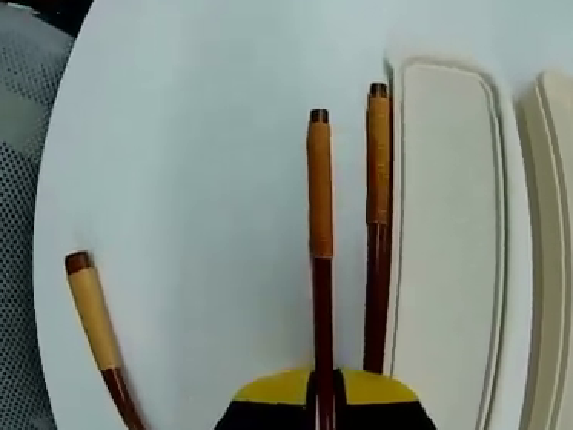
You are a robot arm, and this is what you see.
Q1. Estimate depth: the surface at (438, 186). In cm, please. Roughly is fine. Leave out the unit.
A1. 13

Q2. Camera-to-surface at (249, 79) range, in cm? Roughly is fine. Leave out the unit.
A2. 14

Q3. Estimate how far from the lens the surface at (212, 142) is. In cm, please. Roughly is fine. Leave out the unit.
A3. 14

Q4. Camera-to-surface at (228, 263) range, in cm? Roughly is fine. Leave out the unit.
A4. 13

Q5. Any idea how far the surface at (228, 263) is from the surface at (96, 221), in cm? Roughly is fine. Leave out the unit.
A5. 7

